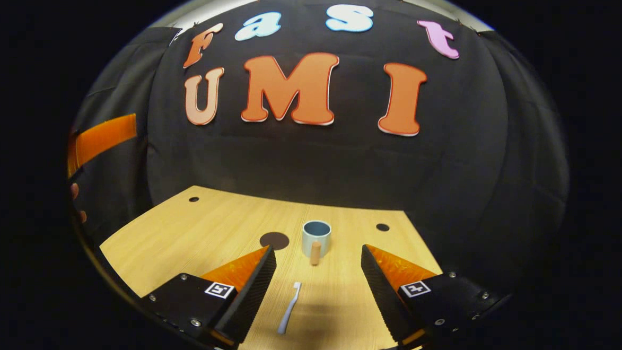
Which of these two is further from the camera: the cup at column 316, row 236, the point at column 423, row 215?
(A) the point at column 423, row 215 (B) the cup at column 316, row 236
A
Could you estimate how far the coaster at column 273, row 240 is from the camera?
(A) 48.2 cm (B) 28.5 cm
A
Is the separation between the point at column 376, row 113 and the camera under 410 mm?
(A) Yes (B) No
B
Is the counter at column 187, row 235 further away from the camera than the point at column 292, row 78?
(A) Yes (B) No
B
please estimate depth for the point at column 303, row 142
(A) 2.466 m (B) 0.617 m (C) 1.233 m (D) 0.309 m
B
